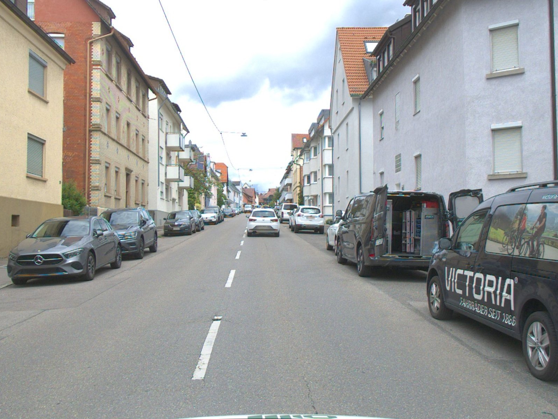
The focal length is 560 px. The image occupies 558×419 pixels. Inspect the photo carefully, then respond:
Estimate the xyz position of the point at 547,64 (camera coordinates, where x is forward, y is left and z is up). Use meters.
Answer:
(16.73, -7.86, 4.04)

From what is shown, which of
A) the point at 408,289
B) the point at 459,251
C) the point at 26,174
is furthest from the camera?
the point at 26,174

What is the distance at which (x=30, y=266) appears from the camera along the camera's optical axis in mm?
12057

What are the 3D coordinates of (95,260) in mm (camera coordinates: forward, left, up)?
(13118, 4313, -1144)

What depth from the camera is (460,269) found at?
7.58 meters

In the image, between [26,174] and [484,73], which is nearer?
[484,73]

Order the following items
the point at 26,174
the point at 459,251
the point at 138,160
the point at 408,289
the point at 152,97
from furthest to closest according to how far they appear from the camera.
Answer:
the point at 152,97 → the point at 138,160 → the point at 26,174 → the point at 408,289 → the point at 459,251

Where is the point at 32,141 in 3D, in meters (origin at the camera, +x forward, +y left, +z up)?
(20.44, 9.06, 2.36)

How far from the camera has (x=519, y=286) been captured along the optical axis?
5987 mm

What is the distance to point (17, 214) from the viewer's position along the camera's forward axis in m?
18.7

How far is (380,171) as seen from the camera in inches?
1182

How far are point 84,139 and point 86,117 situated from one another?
1.10 m

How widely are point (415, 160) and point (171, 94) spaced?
35.5 meters

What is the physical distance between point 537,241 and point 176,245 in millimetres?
20261

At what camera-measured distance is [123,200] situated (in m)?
34.2

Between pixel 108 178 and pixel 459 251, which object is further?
pixel 108 178

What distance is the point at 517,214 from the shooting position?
6390mm

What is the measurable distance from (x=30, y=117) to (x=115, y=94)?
1283 cm

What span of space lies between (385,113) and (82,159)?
15.8 metres

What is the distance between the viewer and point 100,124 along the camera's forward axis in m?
29.1

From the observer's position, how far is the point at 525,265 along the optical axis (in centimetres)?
588

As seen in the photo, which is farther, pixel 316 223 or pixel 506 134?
pixel 316 223

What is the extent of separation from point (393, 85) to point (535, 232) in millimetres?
22318
